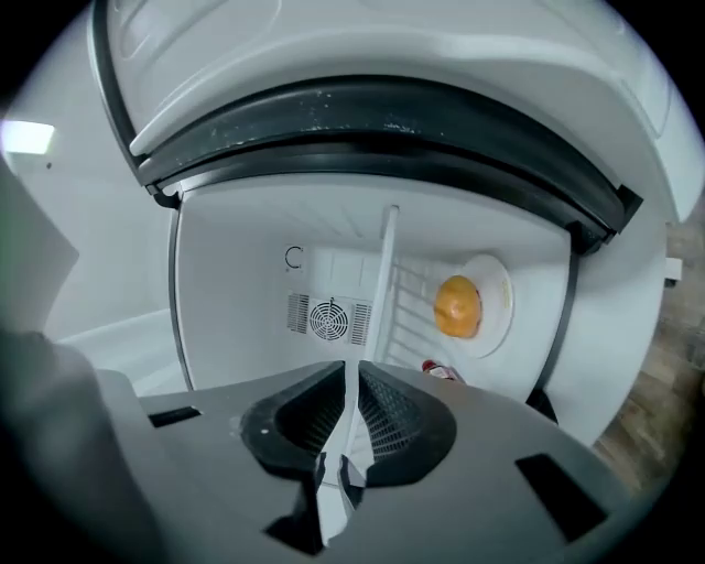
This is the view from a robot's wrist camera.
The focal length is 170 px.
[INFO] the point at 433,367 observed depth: 25.0 centimetres
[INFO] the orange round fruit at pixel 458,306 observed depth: 19.7 centimetres
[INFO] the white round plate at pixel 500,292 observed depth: 16.5 centimetres
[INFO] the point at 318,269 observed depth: 33.3 centimetres
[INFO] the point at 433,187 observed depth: 9.9 centimetres
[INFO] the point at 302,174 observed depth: 11.0 centimetres
